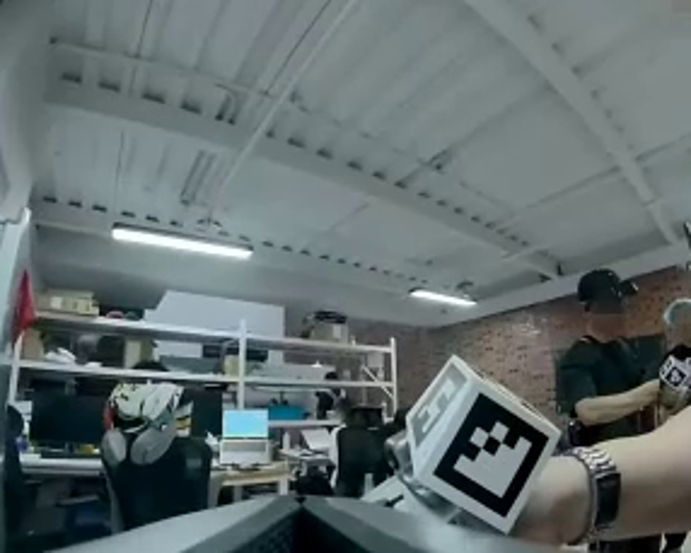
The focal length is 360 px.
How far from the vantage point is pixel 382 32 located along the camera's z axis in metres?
1.723

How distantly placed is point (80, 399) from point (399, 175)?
3042mm

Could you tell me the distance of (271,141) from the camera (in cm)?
237.7

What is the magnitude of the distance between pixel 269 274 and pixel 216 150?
2.158 m

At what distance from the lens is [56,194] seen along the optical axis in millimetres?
2632

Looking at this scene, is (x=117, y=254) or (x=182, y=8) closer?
(x=182, y=8)

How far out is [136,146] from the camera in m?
2.300

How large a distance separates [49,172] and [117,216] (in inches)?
31.24

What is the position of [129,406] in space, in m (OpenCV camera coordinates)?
(-0.802, 0.478, 1.154)

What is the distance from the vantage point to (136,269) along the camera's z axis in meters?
3.330

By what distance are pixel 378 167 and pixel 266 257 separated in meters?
1.706

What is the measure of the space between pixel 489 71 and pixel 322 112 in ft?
3.300

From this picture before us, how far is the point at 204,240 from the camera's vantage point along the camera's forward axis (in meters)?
2.842

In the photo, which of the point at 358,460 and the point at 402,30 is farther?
the point at 358,460

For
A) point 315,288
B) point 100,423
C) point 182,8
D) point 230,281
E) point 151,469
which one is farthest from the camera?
point 315,288

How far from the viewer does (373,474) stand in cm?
255.8

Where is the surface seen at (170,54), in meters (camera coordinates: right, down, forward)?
(-0.892, -1.222, 1.695)

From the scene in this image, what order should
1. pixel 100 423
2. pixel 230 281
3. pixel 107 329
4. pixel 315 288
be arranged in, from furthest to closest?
1. pixel 315 288
2. pixel 230 281
3. pixel 107 329
4. pixel 100 423

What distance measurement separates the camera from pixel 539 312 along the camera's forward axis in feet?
15.389

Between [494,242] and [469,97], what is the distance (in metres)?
1.920

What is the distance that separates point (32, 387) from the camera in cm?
245.7

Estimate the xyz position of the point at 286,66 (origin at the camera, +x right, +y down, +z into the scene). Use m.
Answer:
(-0.297, -1.161, 1.880)

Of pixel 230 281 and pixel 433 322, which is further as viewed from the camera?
pixel 433 322
